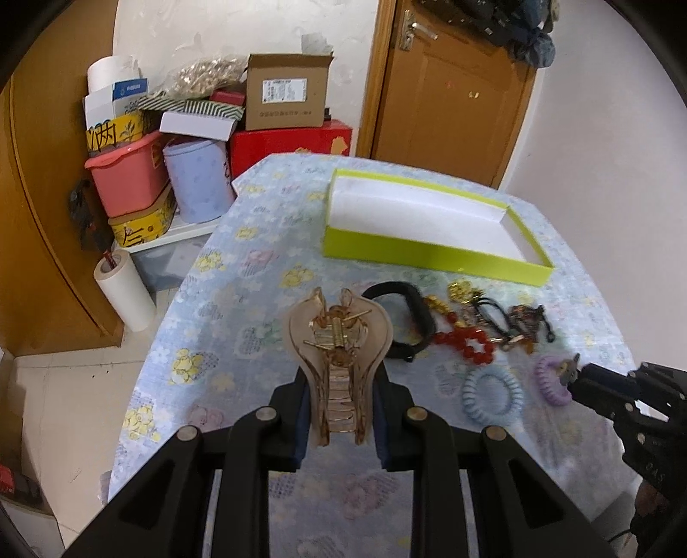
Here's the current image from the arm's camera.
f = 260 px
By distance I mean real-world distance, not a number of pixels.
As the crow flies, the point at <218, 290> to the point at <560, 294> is 40.6 cm.
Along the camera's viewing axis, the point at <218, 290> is 20.9 cm out.
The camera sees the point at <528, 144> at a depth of 103.1 cm.
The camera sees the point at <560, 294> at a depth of 26.5 cm.
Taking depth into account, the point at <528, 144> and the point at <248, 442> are 171.8 cm apart.
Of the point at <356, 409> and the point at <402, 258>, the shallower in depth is the point at <356, 409>.
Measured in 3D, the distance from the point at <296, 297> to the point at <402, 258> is 10.9 cm.
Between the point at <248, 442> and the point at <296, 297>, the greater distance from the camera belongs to the point at <296, 297>.
